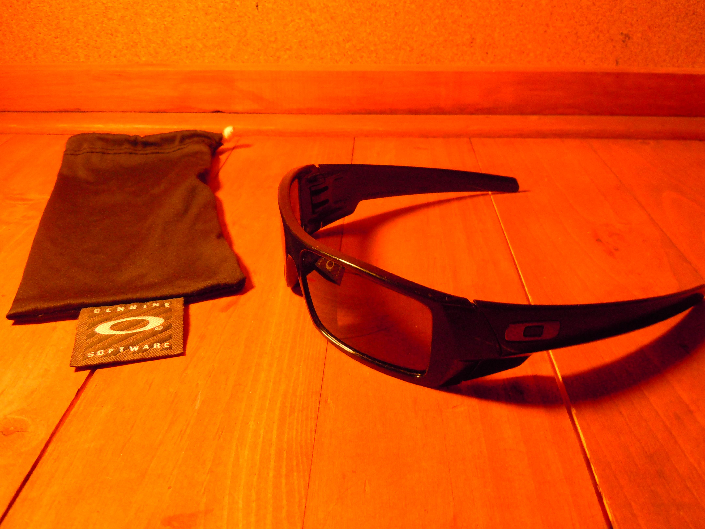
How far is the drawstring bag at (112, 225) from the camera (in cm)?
33.0
